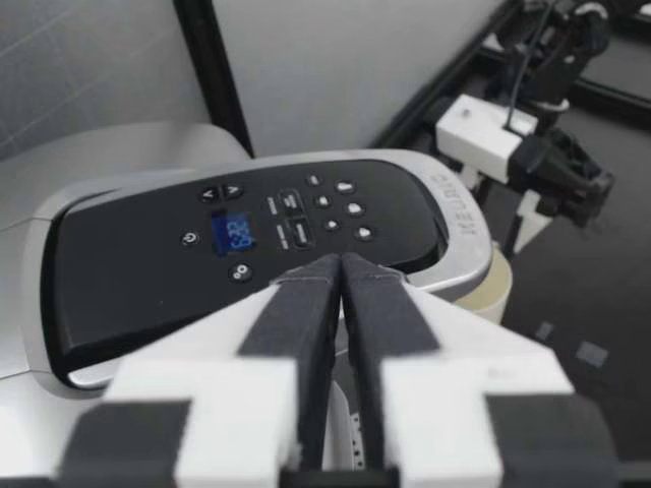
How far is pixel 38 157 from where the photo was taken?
0.358m

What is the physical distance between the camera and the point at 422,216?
31.0 cm

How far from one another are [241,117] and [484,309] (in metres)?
0.246

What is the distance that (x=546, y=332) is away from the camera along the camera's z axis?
57.7 cm

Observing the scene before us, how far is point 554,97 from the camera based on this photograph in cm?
49.2

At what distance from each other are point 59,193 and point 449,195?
197mm

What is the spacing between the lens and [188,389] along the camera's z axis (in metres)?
0.062

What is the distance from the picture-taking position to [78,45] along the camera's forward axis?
40.7 centimetres

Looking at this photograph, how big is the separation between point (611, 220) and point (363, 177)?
0.403 meters

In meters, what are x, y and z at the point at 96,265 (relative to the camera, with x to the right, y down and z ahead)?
(-0.111, 0.011, 0.288)

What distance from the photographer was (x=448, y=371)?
64mm

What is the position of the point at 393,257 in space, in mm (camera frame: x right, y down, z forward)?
(21, 8, 290)

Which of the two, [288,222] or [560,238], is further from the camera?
[560,238]

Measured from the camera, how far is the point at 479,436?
0.056m

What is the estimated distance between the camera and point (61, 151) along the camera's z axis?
0.360m

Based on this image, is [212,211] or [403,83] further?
[403,83]

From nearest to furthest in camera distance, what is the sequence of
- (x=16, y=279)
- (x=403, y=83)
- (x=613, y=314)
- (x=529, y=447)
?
(x=529, y=447), (x=16, y=279), (x=613, y=314), (x=403, y=83)

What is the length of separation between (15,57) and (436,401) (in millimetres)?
393

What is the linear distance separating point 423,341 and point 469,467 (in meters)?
0.021

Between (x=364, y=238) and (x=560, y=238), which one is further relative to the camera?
(x=560, y=238)

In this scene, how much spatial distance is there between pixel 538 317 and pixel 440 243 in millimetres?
316

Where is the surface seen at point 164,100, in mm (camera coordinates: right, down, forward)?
(-135, -104, 481)

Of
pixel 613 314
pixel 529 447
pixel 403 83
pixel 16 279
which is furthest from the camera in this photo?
pixel 403 83
